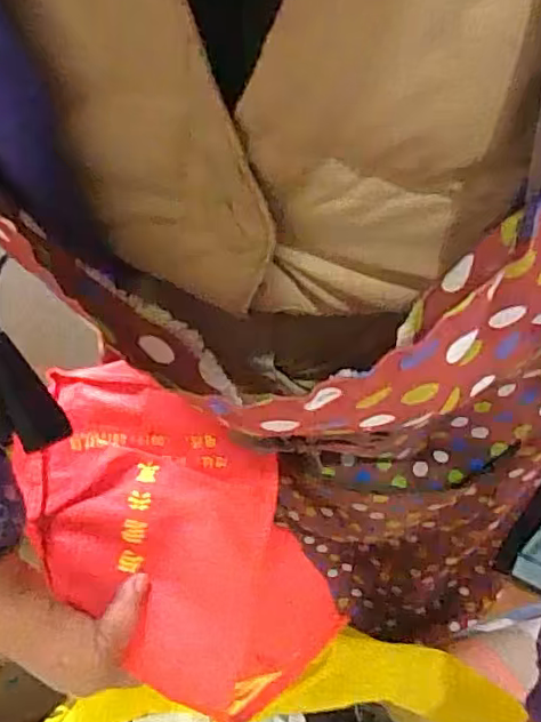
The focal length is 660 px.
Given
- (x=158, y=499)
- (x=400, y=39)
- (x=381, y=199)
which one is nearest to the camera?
(x=400, y=39)

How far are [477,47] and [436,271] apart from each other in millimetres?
66

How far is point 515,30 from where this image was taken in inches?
4.92

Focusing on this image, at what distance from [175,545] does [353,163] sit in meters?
0.28

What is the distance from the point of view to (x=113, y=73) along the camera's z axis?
6.17 inches

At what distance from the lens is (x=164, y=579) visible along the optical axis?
1.215 feet

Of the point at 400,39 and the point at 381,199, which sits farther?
the point at 381,199

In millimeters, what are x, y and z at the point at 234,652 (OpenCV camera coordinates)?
(-19, 159, 345)

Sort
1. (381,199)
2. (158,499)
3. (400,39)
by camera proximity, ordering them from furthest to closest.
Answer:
1. (158,499)
2. (381,199)
3. (400,39)

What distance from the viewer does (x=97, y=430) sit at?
16.22 inches

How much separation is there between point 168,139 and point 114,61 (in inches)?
0.82

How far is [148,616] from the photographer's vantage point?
36.4 centimetres

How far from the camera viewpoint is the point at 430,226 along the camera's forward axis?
0.563 feet

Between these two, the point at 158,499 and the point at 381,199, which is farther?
the point at 158,499

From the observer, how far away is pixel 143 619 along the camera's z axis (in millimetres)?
363

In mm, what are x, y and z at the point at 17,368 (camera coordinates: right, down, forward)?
(-139, 6, 366)

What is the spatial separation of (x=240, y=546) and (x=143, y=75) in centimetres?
27.6

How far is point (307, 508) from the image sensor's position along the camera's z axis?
1.664ft

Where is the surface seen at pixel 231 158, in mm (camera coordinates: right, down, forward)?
(-9, -46, 160)

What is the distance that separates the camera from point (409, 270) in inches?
7.31

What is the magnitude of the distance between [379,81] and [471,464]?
0.33 metres

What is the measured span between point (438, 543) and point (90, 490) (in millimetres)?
298
